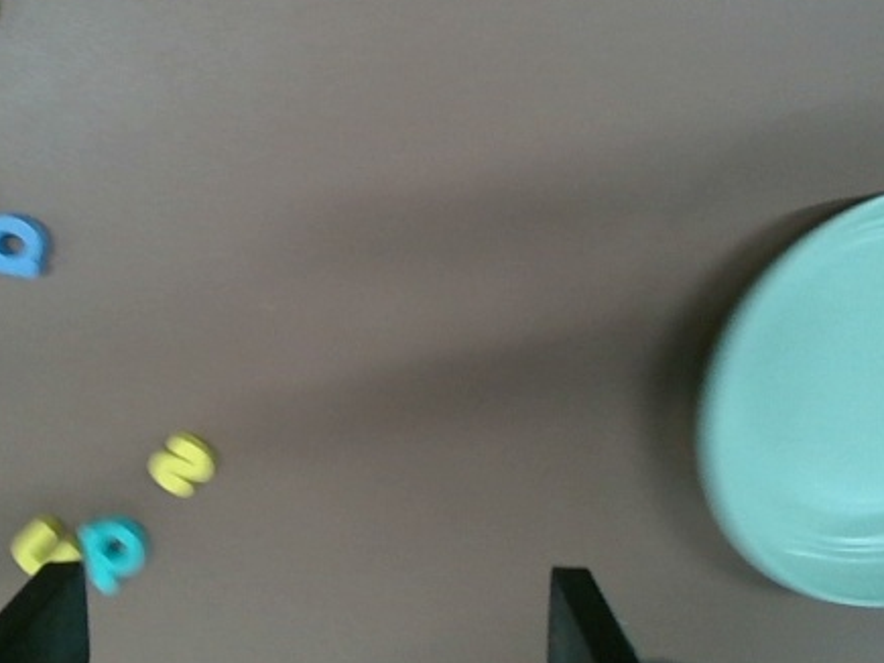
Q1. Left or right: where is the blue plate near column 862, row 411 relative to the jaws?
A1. right

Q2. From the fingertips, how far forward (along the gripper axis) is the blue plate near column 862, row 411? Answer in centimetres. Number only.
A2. 19.2

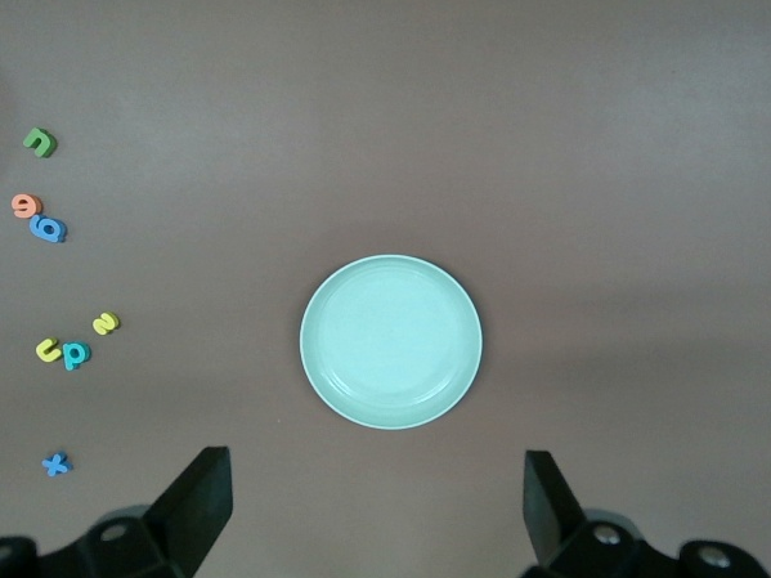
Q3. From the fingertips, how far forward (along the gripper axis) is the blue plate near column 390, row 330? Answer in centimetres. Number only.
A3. 39.5

